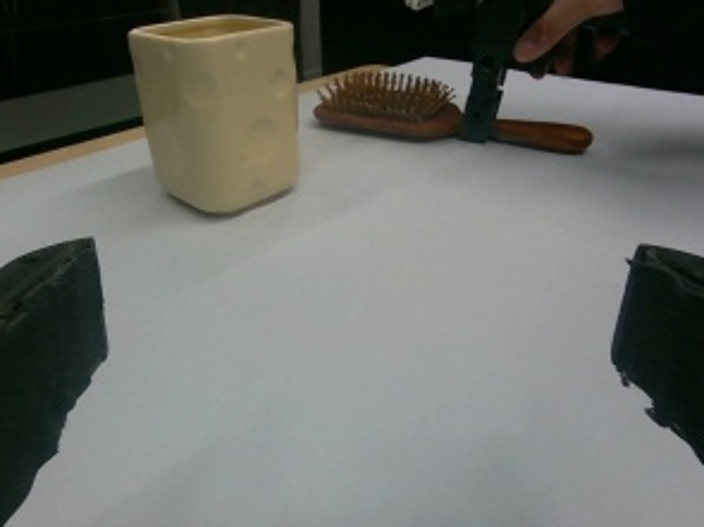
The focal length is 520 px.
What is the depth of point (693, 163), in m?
0.383
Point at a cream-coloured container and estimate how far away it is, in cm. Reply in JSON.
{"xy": [213, 60], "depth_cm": 28.5}
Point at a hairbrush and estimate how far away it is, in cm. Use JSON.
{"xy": [397, 103], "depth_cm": 45.6}
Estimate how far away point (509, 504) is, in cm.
16.3
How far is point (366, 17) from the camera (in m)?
1.519
